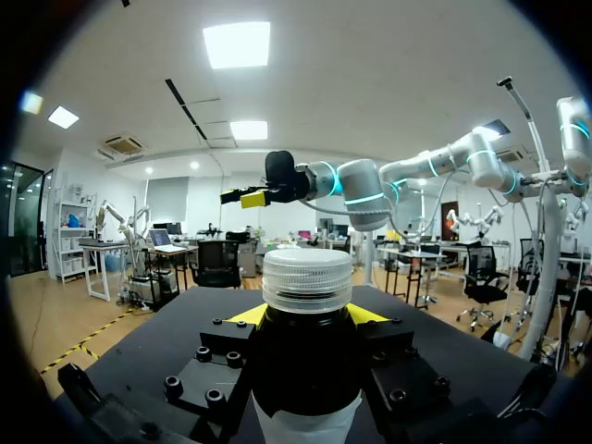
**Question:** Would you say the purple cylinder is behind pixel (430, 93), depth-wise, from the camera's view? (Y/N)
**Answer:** No purple cylinder in view

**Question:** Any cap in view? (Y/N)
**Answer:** Y

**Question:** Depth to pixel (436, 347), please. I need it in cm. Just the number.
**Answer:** 26

